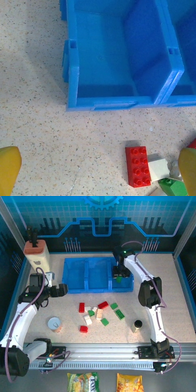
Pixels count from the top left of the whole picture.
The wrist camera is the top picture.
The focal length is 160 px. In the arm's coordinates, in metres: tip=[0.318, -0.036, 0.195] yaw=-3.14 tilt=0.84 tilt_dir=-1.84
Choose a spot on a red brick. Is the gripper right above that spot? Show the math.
Red brick: at (137, 165)
Where the gripper would land: (67, 152)
Offset right in the image ≈ 0.116 m
Offset up in the image ≈ -0.020 m
Image right, in the arm's axes = (cos(yaw), sin(yaw)) = (cos(-3.14), sin(-3.14)) = (-1.000, -0.002)
Image up, in the arm's axes = (-sin(yaw), cos(yaw)) = (0.002, -1.000)
Move = offset right × image right + offset up × image up = 0.116 × (-1.000, -0.002) + (-0.020) × (0.002, -1.000) = (-0.116, 0.020) m
Target = tip + move = (0.318, -0.036) + (-0.116, 0.020) = (0.202, -0.016) m
Distance to move = √((-0.116)² + 0.020²) = 0.118 m
Lined up (within 0.02 m)? 0.118 ≥ 0.02, so no
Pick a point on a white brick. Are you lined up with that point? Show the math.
White brick: at (158, 170)
Where the gripper would land: (67, 152)
Offset right in the image ≈ 0.157 m
Offset up in the image ≈ -0.028 m
Image right, in the arm's axes = (cos(yaw), sin(yaw)) = (cos(-3.14), sin(-3.14)) = (-1.000, -0.002)
Image up, in the arm's axes = (-sin(yaw), cos(yaw)) = (0.002, -1.000)
Move = offset right × image right + offset up × image up = 0.157 × (-1.000, -0.002) + (-0.028) × (0.002, -1.000) = (-0.157, 0.028) m
Target = tip + move = (0.318, -0.036) + (-0.157, 0.028) = (0.161, -0.008) m
Distance to move = √((-0.157)² + 0.028²) = 0.159 m
Lined up (within 0.02 m)? 0.159 ≥ 0.02, so no
